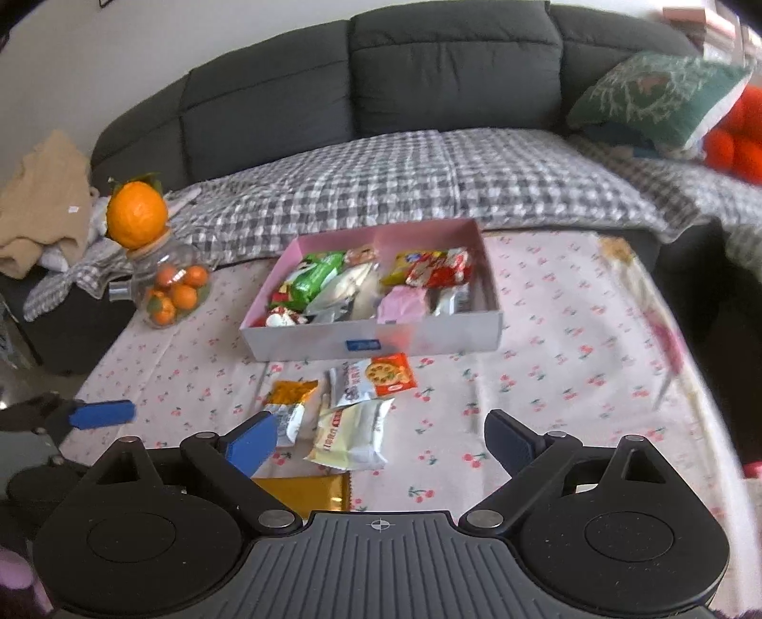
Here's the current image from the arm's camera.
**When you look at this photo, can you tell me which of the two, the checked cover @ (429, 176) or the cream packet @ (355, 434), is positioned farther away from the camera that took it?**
The farther one is the checked cover.

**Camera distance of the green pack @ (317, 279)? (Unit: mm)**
390 millimetres from the camera.

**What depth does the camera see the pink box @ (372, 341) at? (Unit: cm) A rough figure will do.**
Somewhere near 32 centimetres.

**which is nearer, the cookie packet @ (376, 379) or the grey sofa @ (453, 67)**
Should be the cookie packet.

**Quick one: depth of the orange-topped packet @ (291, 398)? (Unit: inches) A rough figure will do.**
The orange-topped packet @ (291, 398) sits about 12 inches away.

